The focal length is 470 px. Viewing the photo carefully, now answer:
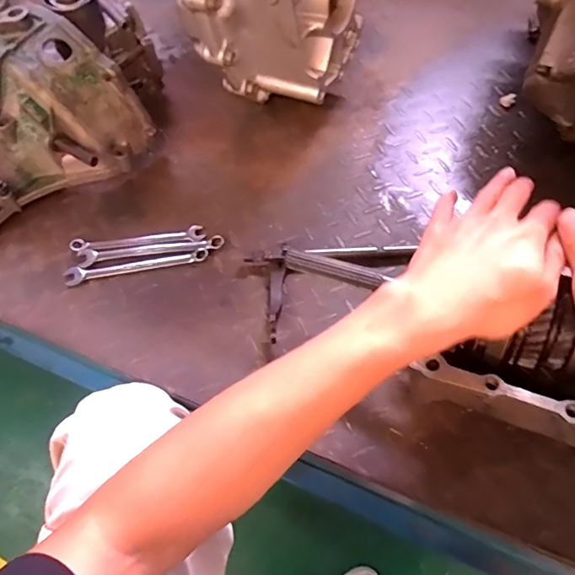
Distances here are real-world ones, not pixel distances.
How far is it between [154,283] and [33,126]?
24.0 cm

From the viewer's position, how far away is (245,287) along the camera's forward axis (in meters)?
0.526

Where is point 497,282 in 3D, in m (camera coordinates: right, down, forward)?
(0.136, -0.003, 0.305)

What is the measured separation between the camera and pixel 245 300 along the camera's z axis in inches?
20.21

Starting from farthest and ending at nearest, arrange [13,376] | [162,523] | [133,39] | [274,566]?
1. [13,376]
2. [274,566]
3. [133,39]
4. [162,523]

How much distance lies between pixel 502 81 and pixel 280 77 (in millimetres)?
321

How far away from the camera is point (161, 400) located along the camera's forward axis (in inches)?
17.63

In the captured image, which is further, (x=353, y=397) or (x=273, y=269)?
(x=273, y=269)

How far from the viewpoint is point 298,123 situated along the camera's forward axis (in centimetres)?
64.6

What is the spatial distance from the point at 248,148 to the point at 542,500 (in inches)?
20.14

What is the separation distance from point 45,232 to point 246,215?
0.246 m

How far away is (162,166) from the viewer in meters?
0.628

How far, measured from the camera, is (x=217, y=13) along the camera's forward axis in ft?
1.596

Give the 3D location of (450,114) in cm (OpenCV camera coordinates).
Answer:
(22.0, -23.4, 63.7)

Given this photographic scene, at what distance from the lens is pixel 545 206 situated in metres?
0.366

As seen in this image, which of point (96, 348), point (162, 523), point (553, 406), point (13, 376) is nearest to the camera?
point (162, 523)

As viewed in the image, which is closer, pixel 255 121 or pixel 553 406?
pixel 553 406

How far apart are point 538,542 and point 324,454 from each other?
0.185 meters

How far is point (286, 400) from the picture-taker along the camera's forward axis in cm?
30.2

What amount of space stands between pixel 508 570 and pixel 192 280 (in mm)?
694

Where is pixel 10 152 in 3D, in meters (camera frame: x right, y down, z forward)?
(-0.334, -0.163, 0.569)

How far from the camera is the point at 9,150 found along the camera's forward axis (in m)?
0.572

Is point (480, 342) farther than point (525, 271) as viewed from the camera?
Yes
